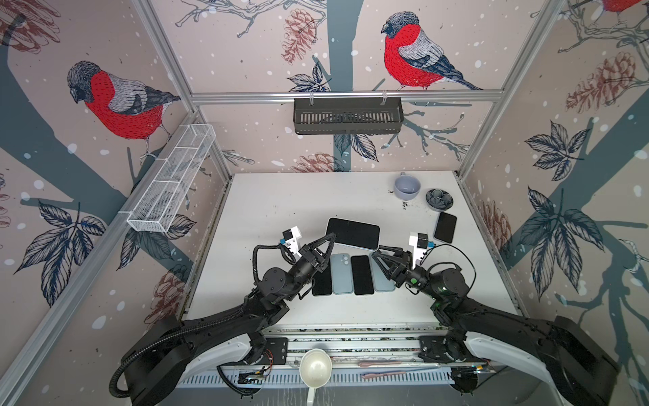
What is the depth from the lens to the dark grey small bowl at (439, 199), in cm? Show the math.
Real size ~ 11.7 cm
Opposite edges: (425, 199), (453, 199)
Apparent size = 453 - 425 = 28 px
Focal length ~ 250 px
Distance = focal length * real size / apparent size = 250 * 11.7 / 28 = 104.5 cm
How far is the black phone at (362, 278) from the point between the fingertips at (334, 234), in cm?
29.6
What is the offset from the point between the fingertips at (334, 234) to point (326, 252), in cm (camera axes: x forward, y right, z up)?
-3.7, -2.0, -4.1
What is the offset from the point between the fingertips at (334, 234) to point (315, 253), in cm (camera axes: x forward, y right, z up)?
-4.1, -5.0, -4.2
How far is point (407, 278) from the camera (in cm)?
62.2
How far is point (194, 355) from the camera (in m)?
0.450
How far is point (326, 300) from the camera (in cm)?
84.8
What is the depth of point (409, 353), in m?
0.757
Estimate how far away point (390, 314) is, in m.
0.854
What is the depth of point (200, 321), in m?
0.484
